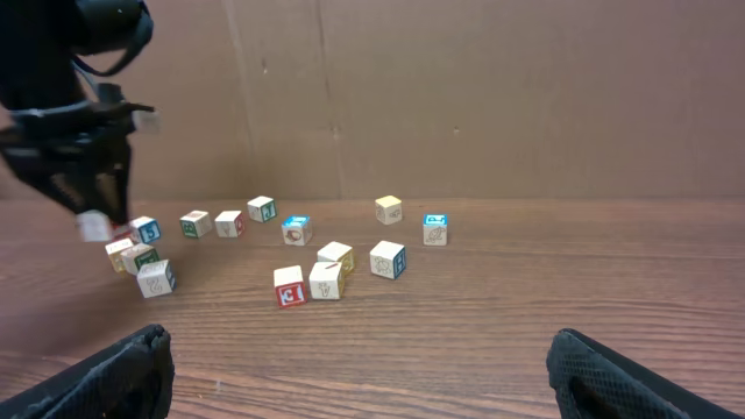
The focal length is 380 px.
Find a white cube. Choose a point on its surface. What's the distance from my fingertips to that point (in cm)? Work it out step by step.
Where the fingertips would meet: at (368, 346), depth ≈ 9.5 cm
White cube: at (389, 251), depth ≈ 43.2 cm
Forward = object depth - fingertip depth = 43.2 - 9.5 = 33.7 cm
Right of the fingertips ≈ 2.3 cm
Down from the fingertips ≈ 1.5 cm
Straight-line distance = √(forward² + right² + down²) = √(33.7² + 2.3² + 1.5²) = 33.8 cm
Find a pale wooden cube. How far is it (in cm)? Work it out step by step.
Location: (327, 278)
Edge pixels: (326, 262), (326, 298)
Apparent size = 298 - 262 = 36 px
Physical size ≈ 3.9 cm
Depth = focal length · physical size / apparent size = 380 · 3.9 / 36 = 41.2 cm
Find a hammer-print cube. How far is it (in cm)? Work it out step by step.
Location: (288, 275)
Edge pixels: (286, 268), (292, 305)
Apparent size = √((292 - 286)² + (305 - 268)²) = 37 px
Physical size ≈ 3.9 cm
Depth = focal length · physical size / apparent size = 380 · 3.9 / 37 = 40.1 cm
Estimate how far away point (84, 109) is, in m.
0.313
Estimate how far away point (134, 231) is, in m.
0.540
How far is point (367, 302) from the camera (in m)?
0.401
